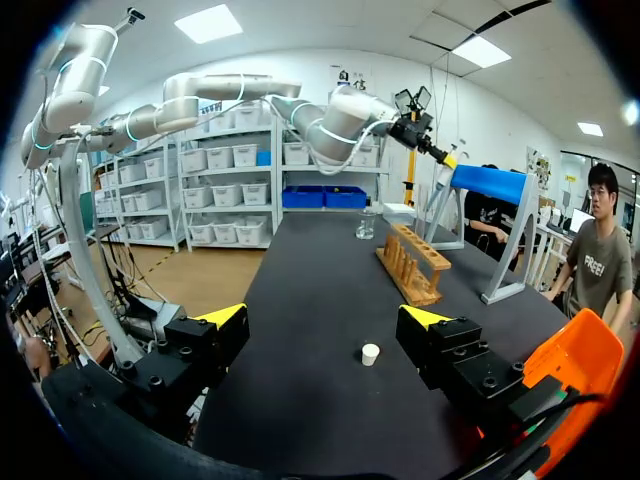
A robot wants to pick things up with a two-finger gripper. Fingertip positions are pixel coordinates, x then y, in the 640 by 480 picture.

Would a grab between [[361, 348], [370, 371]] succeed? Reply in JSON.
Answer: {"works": true}

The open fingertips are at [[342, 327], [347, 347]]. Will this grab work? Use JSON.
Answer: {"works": false, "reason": "misses"}

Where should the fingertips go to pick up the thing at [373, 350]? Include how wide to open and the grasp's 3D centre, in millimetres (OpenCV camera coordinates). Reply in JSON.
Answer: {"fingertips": [[353, 356], [383, 361]], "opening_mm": 42, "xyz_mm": [58, 163, 237]}

